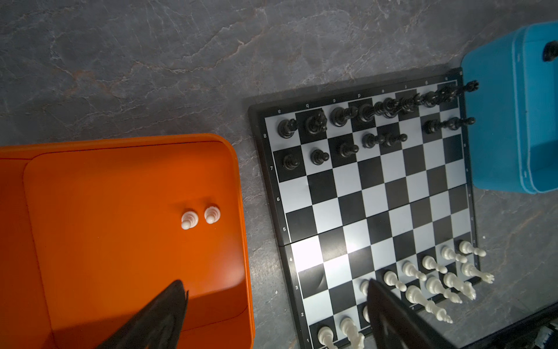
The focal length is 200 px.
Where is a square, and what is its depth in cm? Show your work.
Position in the image: (326, 210)
Edge pixels: (323, 201), (331, 228)
Size in pixels = sqrt((331 - 323)^2 + (228 - 201)^2) = 28 px
Actual size: about 3.1 cm
Distance from the camera = focal length * actual size / size in pixels = 200 * 3.1 / 28 = 22.1 cm
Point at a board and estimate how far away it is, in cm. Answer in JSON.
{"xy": [369, 211], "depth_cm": 23.1}
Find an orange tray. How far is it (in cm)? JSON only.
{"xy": [96, 244], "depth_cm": 18.4}
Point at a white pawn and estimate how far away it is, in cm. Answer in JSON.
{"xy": [469, 270], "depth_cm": 26.2}
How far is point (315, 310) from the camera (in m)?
0.224
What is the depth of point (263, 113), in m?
0.197
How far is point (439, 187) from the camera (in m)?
0.253
